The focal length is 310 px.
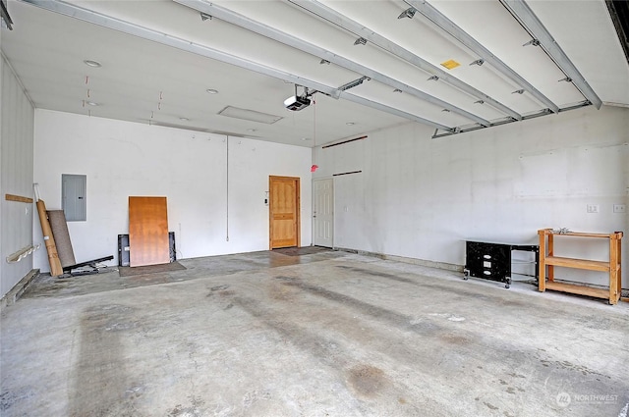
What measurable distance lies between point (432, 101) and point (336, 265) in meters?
3.72

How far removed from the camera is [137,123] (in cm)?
670

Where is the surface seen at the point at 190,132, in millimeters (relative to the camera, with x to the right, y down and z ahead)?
(-2973, -1810, 7398)

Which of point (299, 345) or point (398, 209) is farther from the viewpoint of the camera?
point (398, 209)

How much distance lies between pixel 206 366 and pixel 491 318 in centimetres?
305

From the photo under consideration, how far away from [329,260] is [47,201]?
5710mm

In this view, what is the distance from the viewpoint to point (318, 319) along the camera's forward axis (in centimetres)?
344

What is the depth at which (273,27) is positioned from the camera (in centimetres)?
281

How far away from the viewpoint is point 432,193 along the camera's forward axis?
6551 mm

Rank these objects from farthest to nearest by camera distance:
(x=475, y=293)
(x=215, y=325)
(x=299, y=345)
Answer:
(x=475, y=293) > (x=215, y=325) > (x=299, y=345)

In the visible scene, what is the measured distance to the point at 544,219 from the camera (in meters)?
5.05

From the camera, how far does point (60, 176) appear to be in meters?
5.93

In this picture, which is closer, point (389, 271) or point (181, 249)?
point (389, 271)

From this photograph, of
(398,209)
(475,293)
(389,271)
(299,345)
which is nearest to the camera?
(299,345)

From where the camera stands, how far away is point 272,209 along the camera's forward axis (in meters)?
8.84

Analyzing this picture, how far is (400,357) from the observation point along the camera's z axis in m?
2.57

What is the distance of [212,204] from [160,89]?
3428mm

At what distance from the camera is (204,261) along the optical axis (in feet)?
22.9

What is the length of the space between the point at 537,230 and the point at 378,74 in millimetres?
3807

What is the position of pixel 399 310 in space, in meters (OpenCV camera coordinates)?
(1.03, 1.24, 3.75)

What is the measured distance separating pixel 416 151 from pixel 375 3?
4692mm

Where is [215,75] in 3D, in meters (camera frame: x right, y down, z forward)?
(-1.35, -1.83, 4.24)

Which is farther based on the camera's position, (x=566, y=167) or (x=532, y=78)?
(x=566, y=167)
